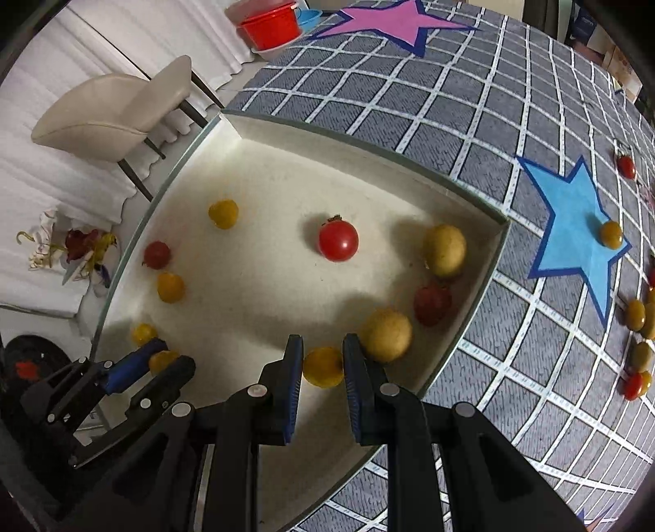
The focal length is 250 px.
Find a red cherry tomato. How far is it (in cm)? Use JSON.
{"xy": [337, 235], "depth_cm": 12.2}
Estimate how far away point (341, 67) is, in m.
0.17
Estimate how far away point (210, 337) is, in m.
0.15
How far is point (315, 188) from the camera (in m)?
0.15
